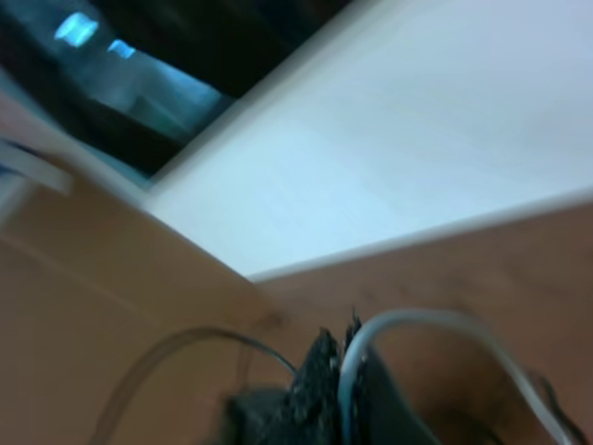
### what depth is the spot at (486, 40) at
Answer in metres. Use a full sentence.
The spot at (486, 40) sits 0.415m from the camera.

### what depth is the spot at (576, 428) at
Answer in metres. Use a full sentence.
The spot at (576, 428) sits 0.375m from the camera.

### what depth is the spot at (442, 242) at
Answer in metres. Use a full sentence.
The spot at (442, 242) sits 0.670m from the camera.

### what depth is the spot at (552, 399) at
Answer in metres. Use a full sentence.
The spot at (552, 399) sits 0.405m from the camera.

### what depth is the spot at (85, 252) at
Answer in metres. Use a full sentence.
The spot at (85, 252) sits 0.976m from the camera.

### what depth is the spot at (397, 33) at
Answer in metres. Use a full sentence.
The spot at (397, 33) sits 0.448m from the camera.

